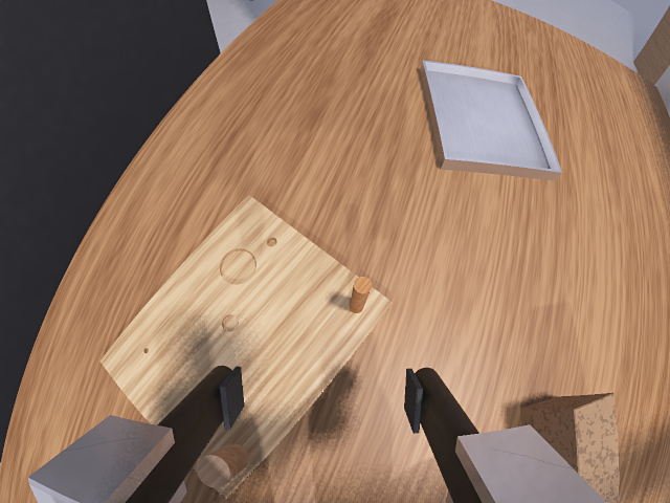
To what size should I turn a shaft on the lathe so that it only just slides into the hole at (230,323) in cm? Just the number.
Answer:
1.3
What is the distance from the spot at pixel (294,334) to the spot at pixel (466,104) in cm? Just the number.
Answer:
29.0
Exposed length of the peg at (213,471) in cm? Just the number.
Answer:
4.5
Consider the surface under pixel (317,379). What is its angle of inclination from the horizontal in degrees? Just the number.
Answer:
0
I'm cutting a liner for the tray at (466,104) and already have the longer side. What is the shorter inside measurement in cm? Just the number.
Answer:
12.3
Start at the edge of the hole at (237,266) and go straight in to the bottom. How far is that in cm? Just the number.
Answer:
0.5
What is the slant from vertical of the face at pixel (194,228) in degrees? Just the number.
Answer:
90
